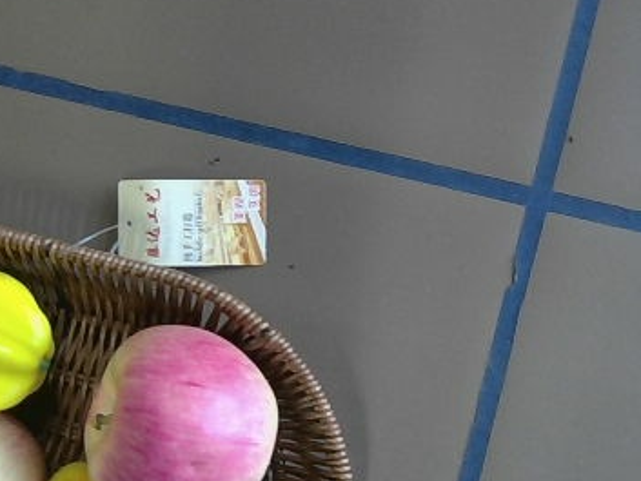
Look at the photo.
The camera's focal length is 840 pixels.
### What's the distance from my viewpoint to the spot at x=345, y=287? Answer in a sentence.
The spot at x=345, y=287 appears at a camera distance of 412 millimetres.

### From the camera, how far is the spot at x=295, y=345? Answer in a sentence.
The range from the camera to the spot at x=295, y=345 is 415 millimetres.

### Depth of the spot at x=378, y=126 from the viewer? Answer in a sentence.
Looking through the camera, the spot at x=378, y=126 is about 409 millimetres away.

### So which is further, the spot at x=373, y=173 or the spot at x=128, y=467? Answer in a sentence.
Of the two, the spot at x=373, y=173 and the spot at x=128, y=467, the farther is the spot at x=373, y=173.

### How far is the spot at x=33, y=62 from where the picture was taken? Answer in a sentence.
The spot at x=33, y=62 appears at a camera distance of 429 millimetres.

### Is the separation between the spot at x=389, y=207 and the camera under 900 millimetres? (yes/no)
Yes.

### distance from the spot at x=345, y=287 to the spot at x=389, y=207? Answer in a sentence.
The distance separating the spot at x=345, y=287 and the spot at x=389, y=207 is roughly 45 millimetres.

